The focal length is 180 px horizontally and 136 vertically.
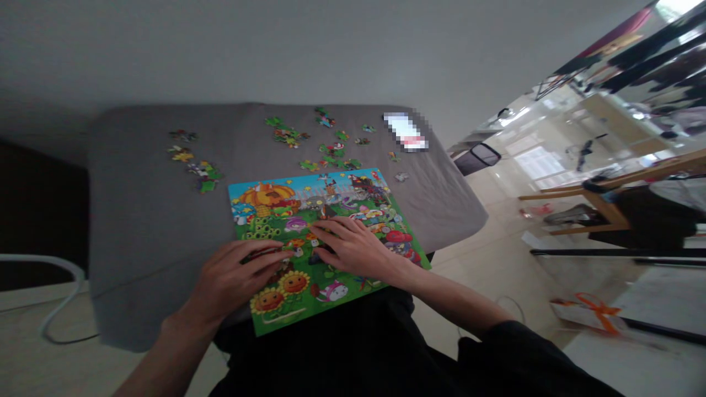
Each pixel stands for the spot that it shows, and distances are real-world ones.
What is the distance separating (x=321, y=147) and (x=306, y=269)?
318mm

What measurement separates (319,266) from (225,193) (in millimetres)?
229

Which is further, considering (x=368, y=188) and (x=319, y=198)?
(x=368, y=188)

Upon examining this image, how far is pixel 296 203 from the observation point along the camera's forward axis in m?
0.323

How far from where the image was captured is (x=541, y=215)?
4.474 ft

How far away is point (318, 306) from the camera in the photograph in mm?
260

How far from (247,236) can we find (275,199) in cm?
8.9

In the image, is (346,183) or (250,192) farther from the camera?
(346,183)

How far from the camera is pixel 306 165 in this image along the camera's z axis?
0.363 m

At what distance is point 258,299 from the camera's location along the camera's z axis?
9.63 inches

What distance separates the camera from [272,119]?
1.252 ft

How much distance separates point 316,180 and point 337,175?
0.046m

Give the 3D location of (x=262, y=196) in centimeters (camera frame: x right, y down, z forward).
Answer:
(-16.9, -0.6, 31.1)

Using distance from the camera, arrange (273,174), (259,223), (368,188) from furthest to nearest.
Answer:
(368,188)
(273,174)
(259,223)

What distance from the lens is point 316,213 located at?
32.8 centimetres

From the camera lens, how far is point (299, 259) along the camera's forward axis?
0.926 ft

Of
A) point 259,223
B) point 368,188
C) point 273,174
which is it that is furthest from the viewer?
point 368,188

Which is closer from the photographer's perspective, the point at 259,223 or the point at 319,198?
the point at 259,223

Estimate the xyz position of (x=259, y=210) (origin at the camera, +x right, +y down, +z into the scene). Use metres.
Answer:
(-0.167, 0.024, 0.300)

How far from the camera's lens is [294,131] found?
1.264 ft

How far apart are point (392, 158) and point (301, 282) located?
0.382 m

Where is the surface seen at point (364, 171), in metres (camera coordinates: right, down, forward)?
(0.014, -0.084, 0.396)

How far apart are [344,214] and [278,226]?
0.118m
